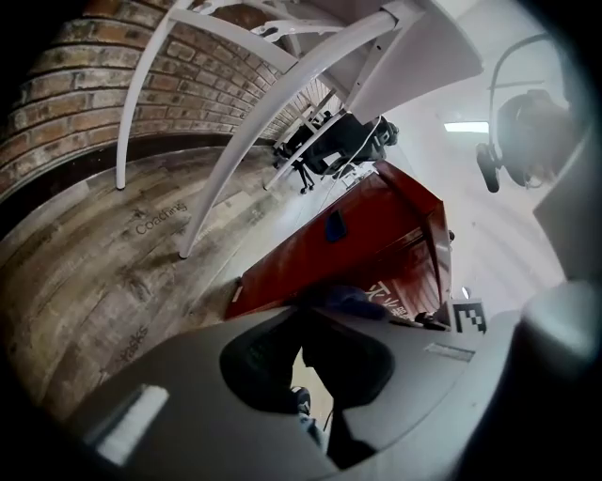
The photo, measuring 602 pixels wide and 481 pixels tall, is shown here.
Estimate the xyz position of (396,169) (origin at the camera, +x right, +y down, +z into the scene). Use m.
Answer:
(0.145, -0.105, 0.178)

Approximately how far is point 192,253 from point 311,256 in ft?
1.329

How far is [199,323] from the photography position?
31.1 cm

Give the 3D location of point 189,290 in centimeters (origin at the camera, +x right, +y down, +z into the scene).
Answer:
(-32.1, 15.2, 33.7)

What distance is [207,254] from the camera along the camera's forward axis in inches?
17.27

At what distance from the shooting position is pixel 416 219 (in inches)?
5.00

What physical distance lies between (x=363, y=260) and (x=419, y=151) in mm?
4603

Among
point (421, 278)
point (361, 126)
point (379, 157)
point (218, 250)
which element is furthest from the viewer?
point (379, 157)

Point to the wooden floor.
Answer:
(104, 273)

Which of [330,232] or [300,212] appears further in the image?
[300,212]

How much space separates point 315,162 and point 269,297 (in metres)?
1.339

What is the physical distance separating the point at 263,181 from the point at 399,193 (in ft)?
3.311

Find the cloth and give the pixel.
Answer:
[353, 302]

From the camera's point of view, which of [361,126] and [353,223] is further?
[361,126]

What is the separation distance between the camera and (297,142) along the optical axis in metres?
1.635

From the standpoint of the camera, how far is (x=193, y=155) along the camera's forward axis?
0.597 m

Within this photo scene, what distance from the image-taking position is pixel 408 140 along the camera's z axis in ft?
8.786

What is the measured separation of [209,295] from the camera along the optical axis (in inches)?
14.75

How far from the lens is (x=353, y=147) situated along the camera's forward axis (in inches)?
42.05
